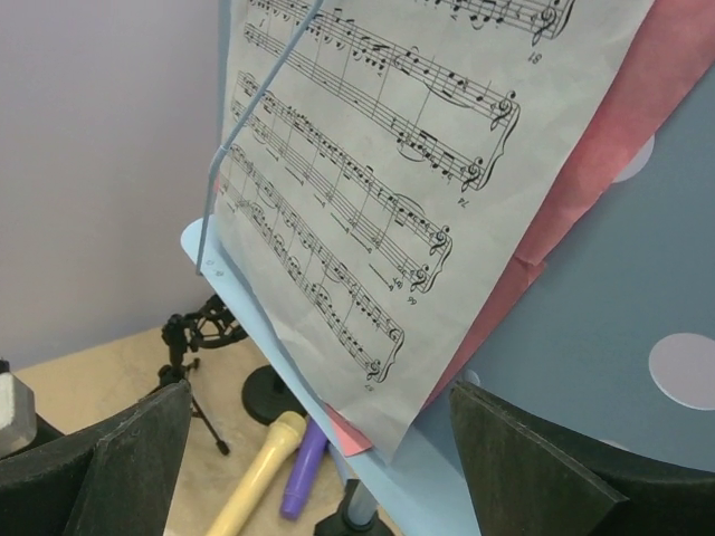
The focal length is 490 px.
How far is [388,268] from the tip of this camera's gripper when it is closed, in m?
0.06

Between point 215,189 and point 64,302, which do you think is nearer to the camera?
point 215,189

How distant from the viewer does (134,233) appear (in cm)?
70.6

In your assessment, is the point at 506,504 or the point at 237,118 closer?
the point at 506,504

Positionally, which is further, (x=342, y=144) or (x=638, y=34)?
(x=342, y=144)

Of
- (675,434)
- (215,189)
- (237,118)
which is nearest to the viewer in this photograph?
(675,434)

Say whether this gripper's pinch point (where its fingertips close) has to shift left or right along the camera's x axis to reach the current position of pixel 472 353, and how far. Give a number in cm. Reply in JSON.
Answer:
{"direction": "right", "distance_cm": 5.2}

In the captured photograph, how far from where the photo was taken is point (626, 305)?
5.24 inches

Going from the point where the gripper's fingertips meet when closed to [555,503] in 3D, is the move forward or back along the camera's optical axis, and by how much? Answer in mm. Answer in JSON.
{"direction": "back", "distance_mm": 63}

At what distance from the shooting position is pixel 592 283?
5.46 inches

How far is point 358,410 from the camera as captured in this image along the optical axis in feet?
0.68

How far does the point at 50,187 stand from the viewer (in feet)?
1.94

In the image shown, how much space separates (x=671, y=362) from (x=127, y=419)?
132 mm

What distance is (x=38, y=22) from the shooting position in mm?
487

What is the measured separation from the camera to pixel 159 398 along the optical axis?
0.379 feet

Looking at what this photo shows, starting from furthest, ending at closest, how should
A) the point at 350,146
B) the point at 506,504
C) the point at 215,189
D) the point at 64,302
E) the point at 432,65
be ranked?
the point at 64,302
the point at 215,189
the point at 350,146
the point at 432,65
the point at 506,504

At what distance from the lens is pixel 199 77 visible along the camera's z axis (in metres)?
0.63

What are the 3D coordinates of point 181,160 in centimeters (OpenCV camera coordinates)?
(-25.4, -15.5, 68.4)

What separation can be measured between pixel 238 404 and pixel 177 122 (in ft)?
1.37

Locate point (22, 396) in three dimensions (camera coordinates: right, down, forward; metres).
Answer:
(-0.203, 0.078, 0.278)

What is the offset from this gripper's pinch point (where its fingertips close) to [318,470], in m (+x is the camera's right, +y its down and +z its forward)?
(-0.043, 0.246, 0.526)

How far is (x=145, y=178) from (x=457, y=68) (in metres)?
0.61

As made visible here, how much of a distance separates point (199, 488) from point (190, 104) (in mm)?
510

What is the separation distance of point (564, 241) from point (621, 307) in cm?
2.3

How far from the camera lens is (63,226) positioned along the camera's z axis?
630 mm

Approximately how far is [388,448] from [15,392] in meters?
0.23

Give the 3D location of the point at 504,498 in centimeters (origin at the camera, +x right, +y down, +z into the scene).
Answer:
(3.1, 4.9, 10.4)
